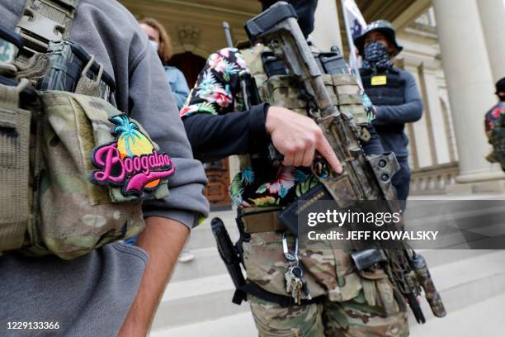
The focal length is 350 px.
Estimate, in the real 3D scene, the distance from the key at pixel column 301, row 278 to the grey hoodie sleeve at pixel column 168, row 140. No need to be exact. 15 in
At what distance from the camera does the grey hoodie sleeve at pixel column 168, row 140 appear? No need to be exact. 18 in
Of the spot at pixel column 122, row 223 and the key at pixel column 301, row 278, which sits deeper in the scene? the key at pixel column 301, row 278
Give me the direct distance from the spot at pixel column 96, row 171 to the spot at pixel column 122, row 223. No need to be exact. 2 in
Quick one: depth of the spot at pixel column 249, row 72? No need to be exact. 30 in
In this picture, how far from the camera is the spot at pixel column 96, row 171? No need to be exact. 12 in
What's the camera depth reading for the spot at pixel column 19, row 16? No need to be exact. 14 in
How far is the spot at pixel column 249, row 72 located from the spot at pixel column 19, row 16? No need to be exact. 18 in
